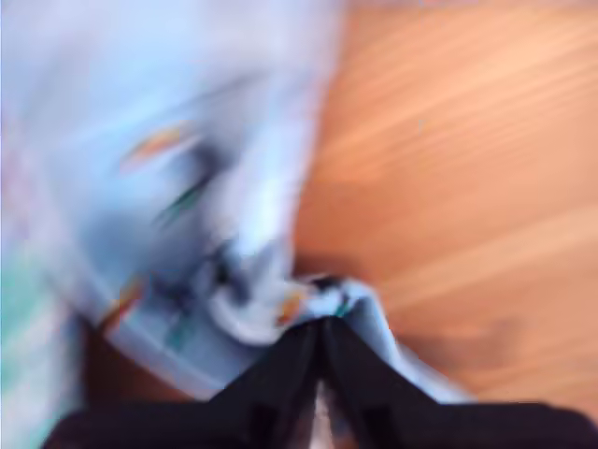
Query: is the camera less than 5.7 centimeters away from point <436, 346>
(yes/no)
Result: No.
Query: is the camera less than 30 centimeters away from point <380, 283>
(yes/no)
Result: Yes.
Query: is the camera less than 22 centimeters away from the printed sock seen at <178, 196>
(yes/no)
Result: Yes.
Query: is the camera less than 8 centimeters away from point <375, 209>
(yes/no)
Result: No.
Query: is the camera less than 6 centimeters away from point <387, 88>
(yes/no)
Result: No.
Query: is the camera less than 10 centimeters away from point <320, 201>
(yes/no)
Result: No.
